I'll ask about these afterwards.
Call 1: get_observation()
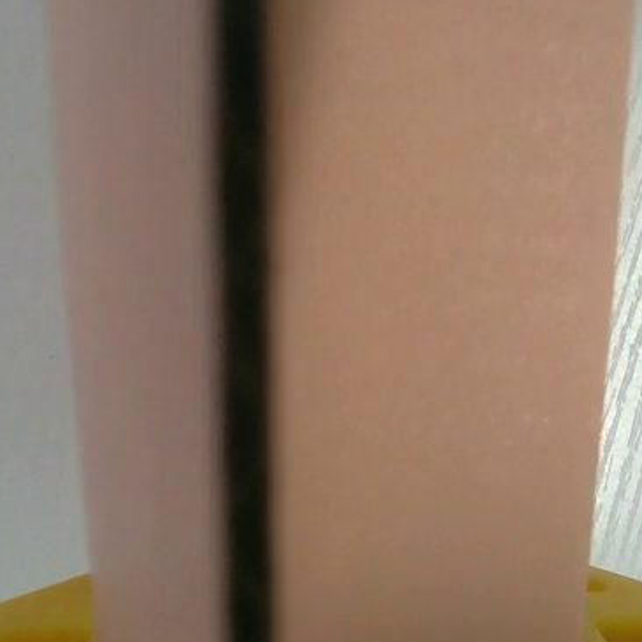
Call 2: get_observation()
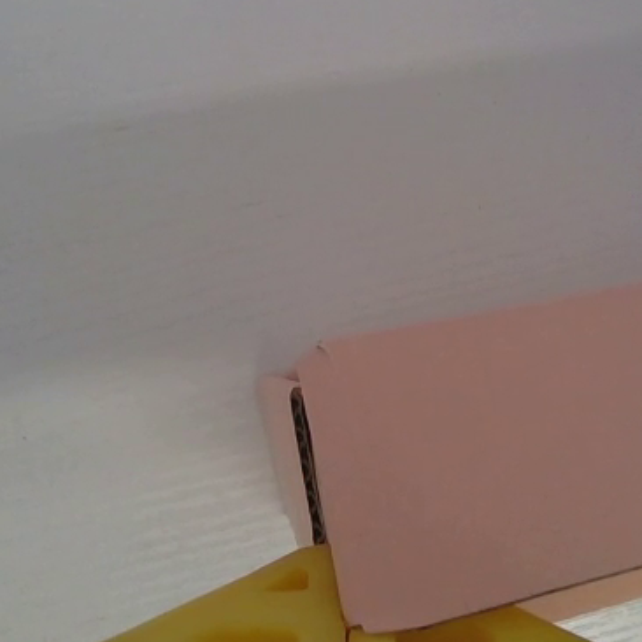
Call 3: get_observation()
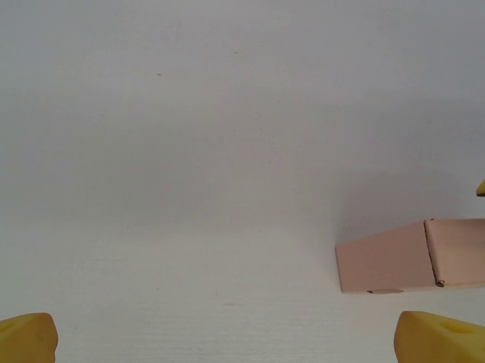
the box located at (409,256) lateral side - right
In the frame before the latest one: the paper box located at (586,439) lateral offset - 3.1cm to the right
